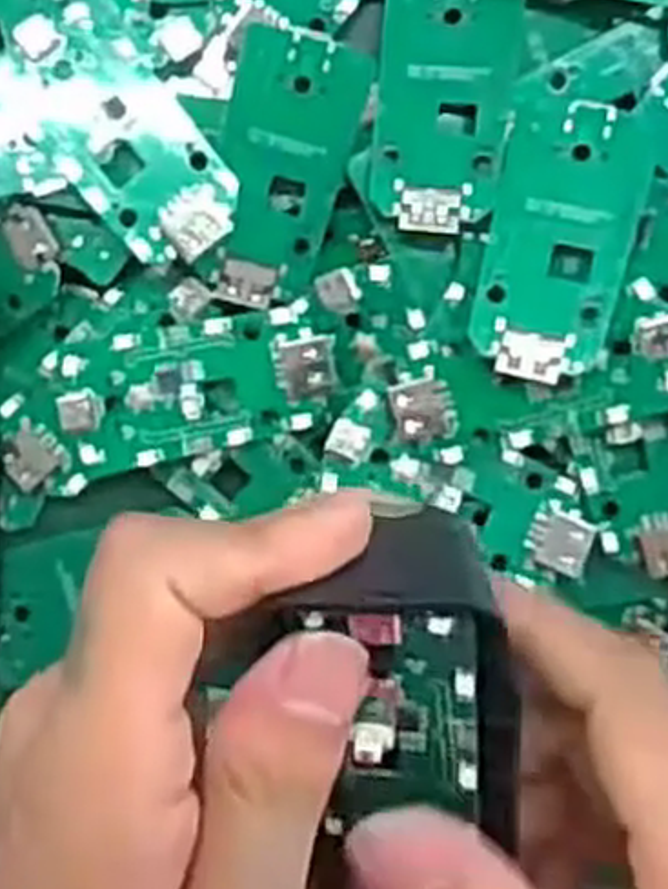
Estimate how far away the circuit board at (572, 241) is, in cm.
29.5
